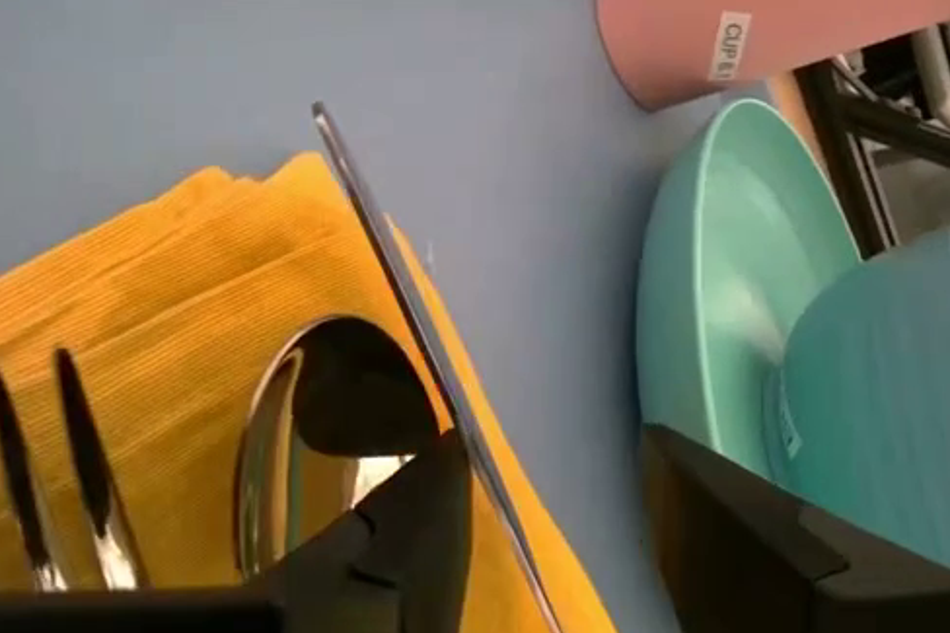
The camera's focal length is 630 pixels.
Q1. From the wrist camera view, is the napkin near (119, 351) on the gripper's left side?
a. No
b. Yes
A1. b. Yes

